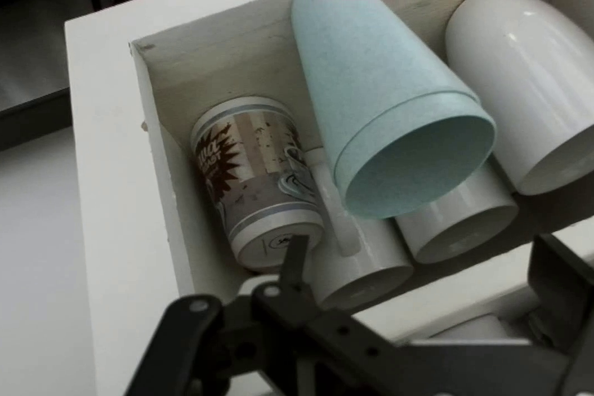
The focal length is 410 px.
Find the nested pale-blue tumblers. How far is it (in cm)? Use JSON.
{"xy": [383, 111], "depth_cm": 19.0}
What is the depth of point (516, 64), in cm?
28.3
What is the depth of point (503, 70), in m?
0.289
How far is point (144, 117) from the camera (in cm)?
22.6
